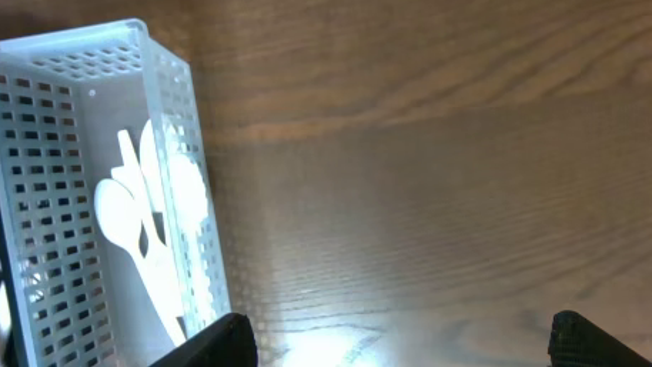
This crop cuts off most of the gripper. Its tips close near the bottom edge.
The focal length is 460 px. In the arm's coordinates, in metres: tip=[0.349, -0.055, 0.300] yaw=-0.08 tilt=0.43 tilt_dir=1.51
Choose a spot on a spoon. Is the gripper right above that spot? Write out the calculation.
Spoon: pixel (120, 224)
Spot straight below the gripper: (398, 220)
Error right in the image ≈ -0.241 m
Error up in the image ≈ -0.004 m
Image right, in the arm's axes = (cos(yaw), sin(yaw)) = (cos(-0.08), sin(-0.08)) = (0.997, -0.080)
Image up, in the arm's axes = (-sin(yaw), cos(yaw)) = (0.080, 0.997)
Move = error right × image right + error up × image up = -0.241 × (0.997, -0.080) + (-0.004) × (0.080, 0.997) = (-0.241, 0.015) m
Target = tip + move = (0.349, -0.055) + (-0.241, 0.015) = (0.108, -0.040) m
Distance to move = √((-0.241)² + 0.015²) = 0.241 m
Lined up (within 0.02 m)? 0.241 ≥ 0.02, so no
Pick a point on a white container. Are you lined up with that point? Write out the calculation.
White container: pixel (76, 83)
Spot straight below the gripper: (398, 220)
Error right in the image ≈ -0.277 m
Error up in the image ≈ 0.117 m
Image right, in the arm's axes = (cos(yaw), sin(yaw)) = (cos(-0.08), sin(-0.08)) = (0.997, -0.080)
Image up, in the arm's axes = (-sin(yaw), cos(yaw)) = (0.080, 0.997)
Move = error right × image right + error up × image up = -0.277 × (0.997, -0.080) + 0.117 × (0.080, 0.997) = (-0.267, 0.139) m
Target = tip + move = (0.349, -0.055) + (-0.267, 0.139) = (0.082, 0.084) m
Distance to move = √((-0.267)² + 0.139²) = 0.301 m
Lined up (within 0.02 m)? 0.301 ≥ 0.02, so no
